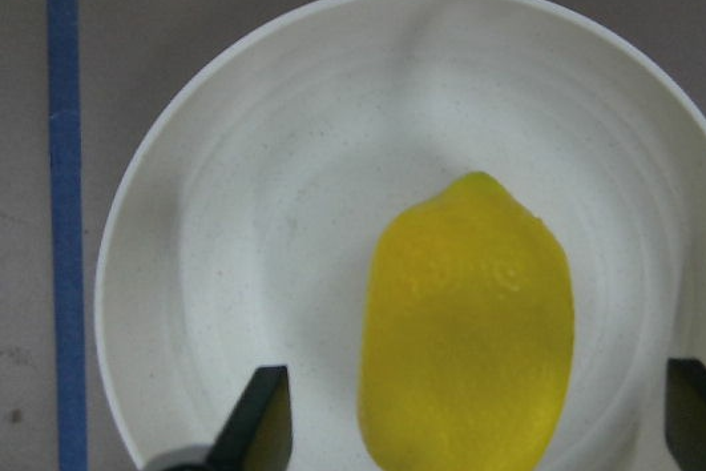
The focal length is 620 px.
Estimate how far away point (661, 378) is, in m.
0.20
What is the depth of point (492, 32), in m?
0.19
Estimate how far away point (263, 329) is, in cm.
20.4
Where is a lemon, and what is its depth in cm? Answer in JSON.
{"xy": [468, 325], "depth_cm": 14.6}
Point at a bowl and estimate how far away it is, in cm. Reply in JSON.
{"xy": [347, 109], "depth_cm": 19.6}
